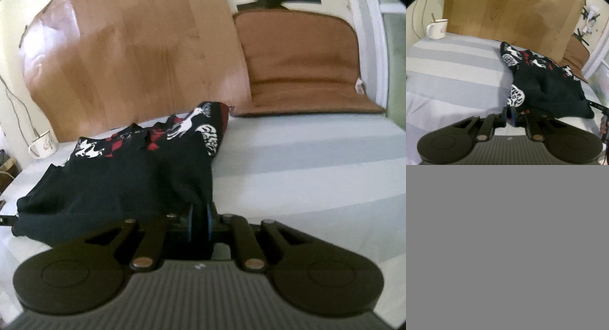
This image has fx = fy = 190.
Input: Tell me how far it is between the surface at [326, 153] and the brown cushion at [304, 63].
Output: Somewhere around 29.2 cm.
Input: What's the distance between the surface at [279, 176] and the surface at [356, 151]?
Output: About 12.3 cm.
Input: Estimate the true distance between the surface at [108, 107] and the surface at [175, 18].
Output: I'd say 32.8 cm.
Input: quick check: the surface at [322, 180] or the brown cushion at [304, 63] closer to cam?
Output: The surface at [322, 180] is closest.
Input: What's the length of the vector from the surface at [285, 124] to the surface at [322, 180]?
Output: Roughly 14.2 cm.
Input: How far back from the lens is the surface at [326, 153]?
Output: It's 19.6 cm away.
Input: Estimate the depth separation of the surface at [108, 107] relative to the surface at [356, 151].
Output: Approximately 34.0 cm.
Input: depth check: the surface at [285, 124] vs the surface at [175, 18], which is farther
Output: The surface at [175, 18] sits farther back.
